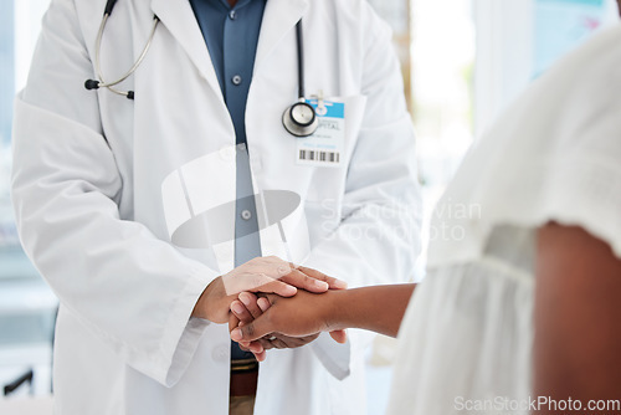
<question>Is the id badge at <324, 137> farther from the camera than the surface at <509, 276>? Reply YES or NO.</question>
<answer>YES</answer>
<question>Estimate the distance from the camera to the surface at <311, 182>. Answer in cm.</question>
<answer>Approximately 120.7 cm</answer>
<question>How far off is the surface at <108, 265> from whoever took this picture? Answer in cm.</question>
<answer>Approximately 108.3 cm</answer>
